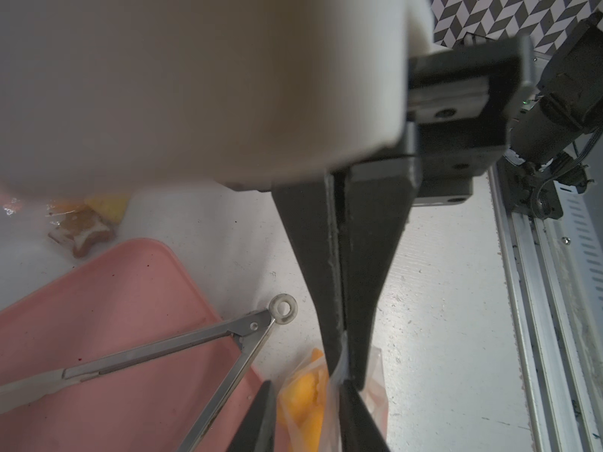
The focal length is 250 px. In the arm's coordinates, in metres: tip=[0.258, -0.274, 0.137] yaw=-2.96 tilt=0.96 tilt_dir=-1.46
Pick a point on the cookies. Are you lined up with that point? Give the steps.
Cookies: pixel (305, 391)
Where the gripper would land, going straight down: (279, 382)
Error right in the picture ≈ 0.018 m
Error up in the picture ≈ -0.005 m
Picture right, in the arm's axes = (cos(yaw), sin(yaw)) = (cos(-2.96), sin(-2.96)) = (-0.984, -0.181)
Picture up, in the arm's axes = (-sin(yaw), cos(yaw)) = (0.181, -0.984)
Move = error right × picture right + error up × picture up = 0.018 × (-0.984, -0.181) + (-0.005) × (0.181, -0.984) = (-0.019, 0.002) m
Target = tip + move = (0.258, -0.274) + (-0.019, 0.002) = (0.239, -0.272) m
Length of the move = √((-0.019)² + 0.002²) = 0.019 m
Lined up (within 0.02 m)? 0.019 < 0.02, so yes
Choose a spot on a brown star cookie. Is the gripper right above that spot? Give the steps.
Brown star cookie: pixel (86, 231)
Where the gripper would land, going straight down: (279, 382)
Error right in the picture ≈ -0.173 m
Error up in the picture ≈ 0.111 m
Picture right, in the arm's axes = (cos(yaw), sin(yaw)) = (cos(-2.96), sin(-2.96)) = (-0.984, -0.181)
Picture up, in the arm's axes = (-sin(yaw), cos(yaw)) = (0.181, -0.984)
Move = error right × picture right + error up × picture up = -0.173 × (-0.984, -0.181) + 0.111 × (0.181, -0.984) = (0.190, -0.078) m
Target = tip + move = (0.258, -0.274) + (0.190, -0.078) = (0.448, -0.352) m
Length of the move = √(0.190² + (-0.078)²) = 0.205 m
Lined up (within 0.02 m)? 0.205 ≥ 0.02, so no
